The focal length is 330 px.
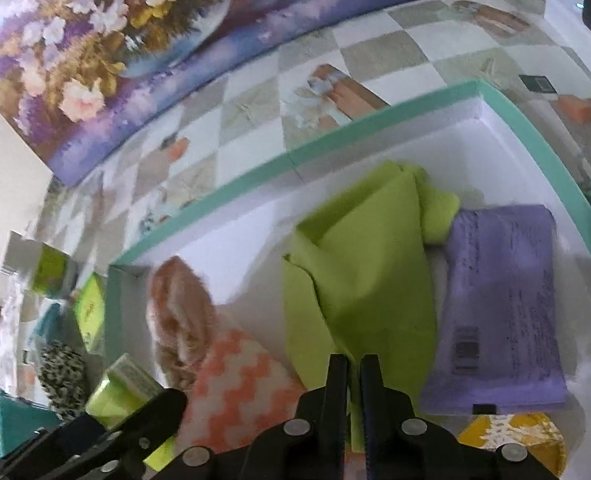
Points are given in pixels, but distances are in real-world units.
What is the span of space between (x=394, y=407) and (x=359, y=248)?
0.07 metres

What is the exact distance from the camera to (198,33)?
0.31m

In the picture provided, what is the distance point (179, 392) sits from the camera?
13.6 centimetres

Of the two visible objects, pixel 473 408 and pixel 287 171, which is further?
pixel 287 171

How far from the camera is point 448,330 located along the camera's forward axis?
11.1 centimetres

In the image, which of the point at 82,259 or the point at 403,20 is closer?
the point at 403,20

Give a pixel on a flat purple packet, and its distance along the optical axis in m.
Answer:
(499, 306), 0.106 m

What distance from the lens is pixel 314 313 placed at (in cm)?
13.4

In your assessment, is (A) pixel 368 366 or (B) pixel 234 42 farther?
(B) pixel 234 42

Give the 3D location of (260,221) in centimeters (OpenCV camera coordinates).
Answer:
(-2.2, -1.2, 20.7)

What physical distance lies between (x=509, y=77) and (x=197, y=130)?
0.28m

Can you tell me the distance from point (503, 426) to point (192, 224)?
214 millimetres

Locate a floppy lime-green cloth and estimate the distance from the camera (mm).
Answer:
[368,275], 129 mm

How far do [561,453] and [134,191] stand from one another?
0.40m

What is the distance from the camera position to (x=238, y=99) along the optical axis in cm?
29.7

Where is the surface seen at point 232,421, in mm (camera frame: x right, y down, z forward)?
(-29, 73, 117)

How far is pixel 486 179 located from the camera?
150 millimetres

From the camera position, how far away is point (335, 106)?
8.96 inches

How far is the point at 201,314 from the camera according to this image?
14.4 cm
